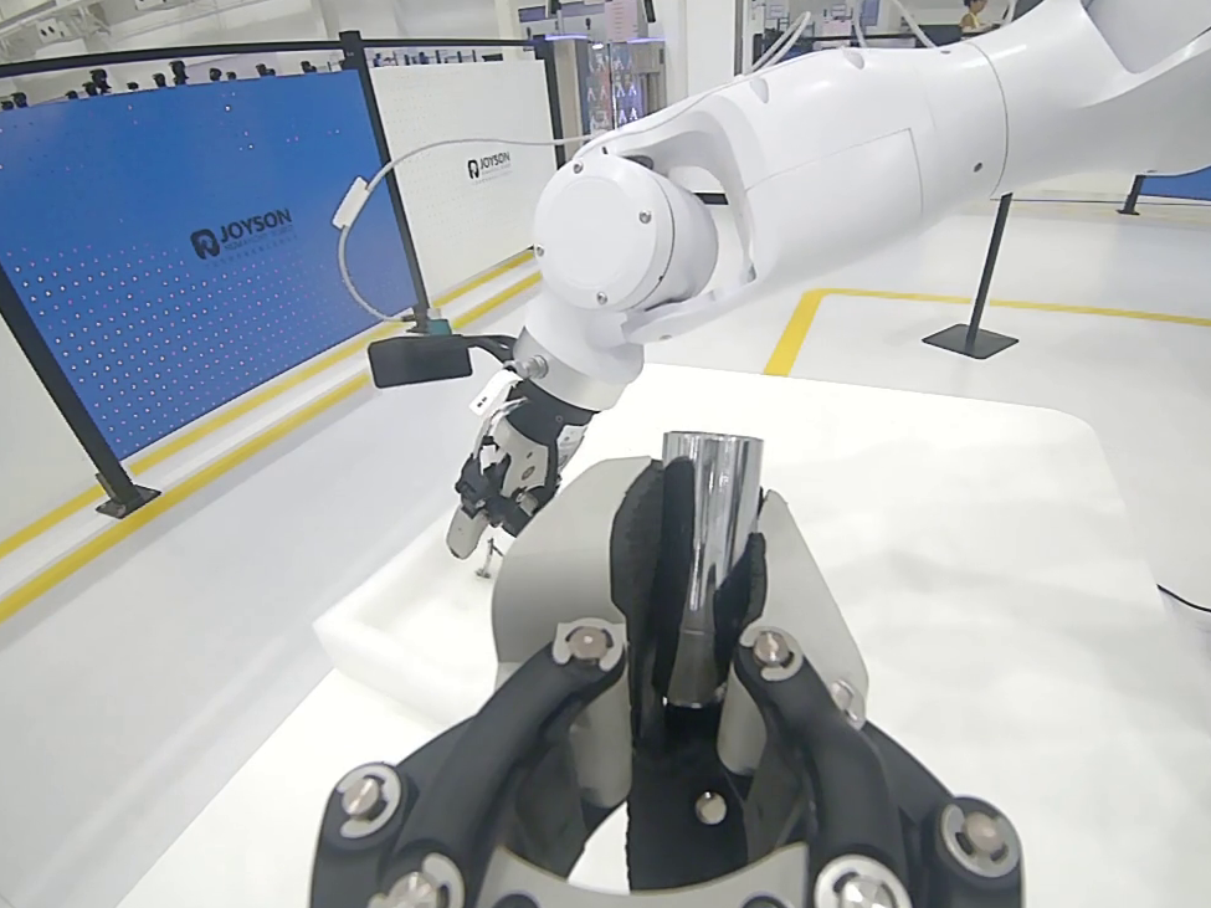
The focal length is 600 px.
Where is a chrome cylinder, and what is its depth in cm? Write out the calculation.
Pixel: (723, 467)
Edge pixels: (695, 705), (713, 434)
Size in pixels = √((713 - 695)² + (705 - 434)²) = 272 px
Physical size ≈ 5.1 cm
Distance from the camera = focal length · physical size / size in pixels = 600 · 5.1 / 272 = 11.2 cm
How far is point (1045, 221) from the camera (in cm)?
393.4
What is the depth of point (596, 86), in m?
4.005
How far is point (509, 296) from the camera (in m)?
3.269
